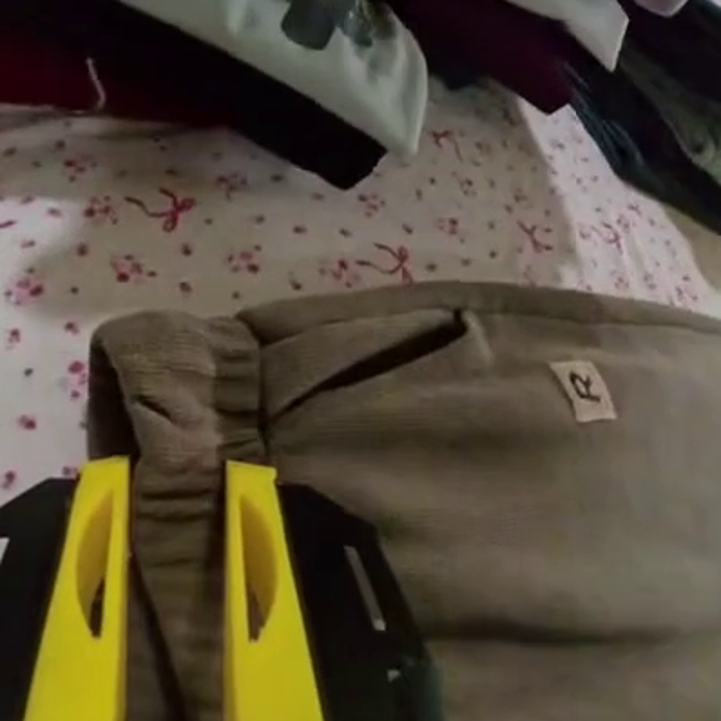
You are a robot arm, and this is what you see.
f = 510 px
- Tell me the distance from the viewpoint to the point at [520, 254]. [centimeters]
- 32.2 cm
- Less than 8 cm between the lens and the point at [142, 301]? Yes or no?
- no
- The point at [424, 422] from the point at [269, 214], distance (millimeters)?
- 131 mm
